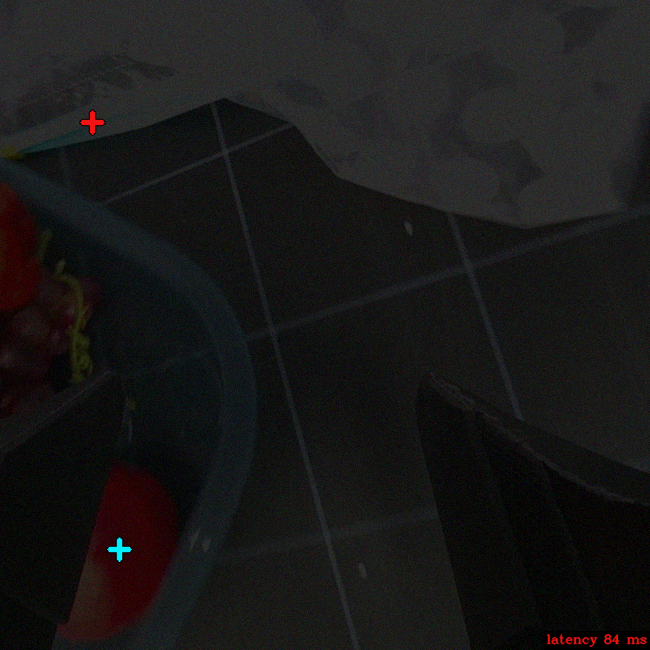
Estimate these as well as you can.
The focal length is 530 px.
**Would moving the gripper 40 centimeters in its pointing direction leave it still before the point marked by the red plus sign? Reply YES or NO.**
NO

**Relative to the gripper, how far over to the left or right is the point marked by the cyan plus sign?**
left: 6.4 centimeters

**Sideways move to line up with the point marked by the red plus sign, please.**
left: 10.9 centimeters

